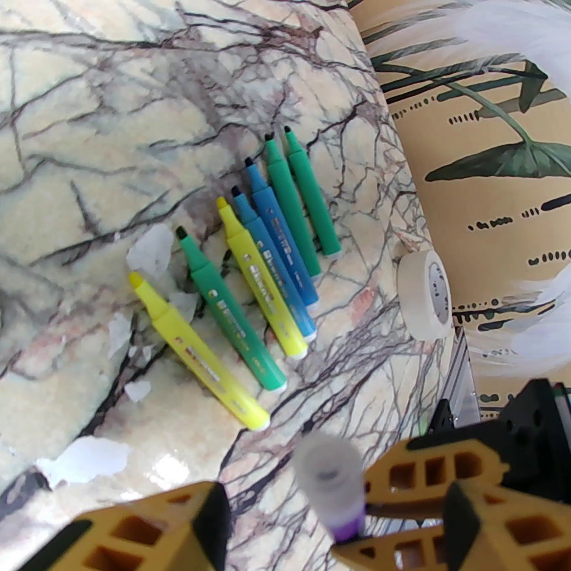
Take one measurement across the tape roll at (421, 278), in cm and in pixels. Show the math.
Real span: about 11.2 cm
Edges: (416, 252), (432, 339)
Span in the image = sqrt((432 - 416)^2 + (339 - 252)^2) = 88 px
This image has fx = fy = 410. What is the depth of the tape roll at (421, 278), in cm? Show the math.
Distance = focal length * real span / span in the image = 410 * 11.2 / 88 = 52.2 cm
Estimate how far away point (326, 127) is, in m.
0.399
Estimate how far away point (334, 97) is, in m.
0.430
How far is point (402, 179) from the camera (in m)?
0.584
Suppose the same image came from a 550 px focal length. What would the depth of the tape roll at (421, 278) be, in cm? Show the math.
Distance = focal length * real span / span in the image = 550 * 11.2 / 88 = 70.0 cm
